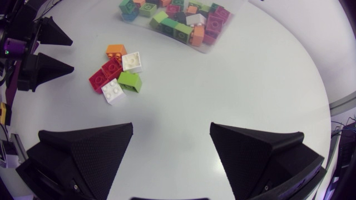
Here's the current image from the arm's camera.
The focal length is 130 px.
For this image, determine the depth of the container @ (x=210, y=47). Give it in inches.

About 8.5in from the camera.

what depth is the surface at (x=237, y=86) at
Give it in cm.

Somewhere near 22.6cm.

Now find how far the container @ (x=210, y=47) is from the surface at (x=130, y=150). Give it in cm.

Roughly 22.7cm in a straight line.

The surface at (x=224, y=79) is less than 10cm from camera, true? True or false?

false

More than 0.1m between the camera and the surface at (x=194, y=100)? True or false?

true

